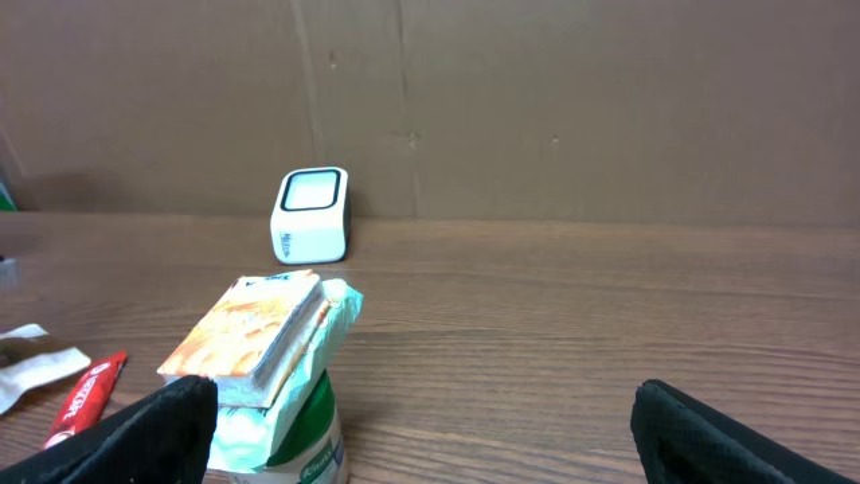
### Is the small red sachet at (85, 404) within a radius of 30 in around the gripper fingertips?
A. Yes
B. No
A. Yes

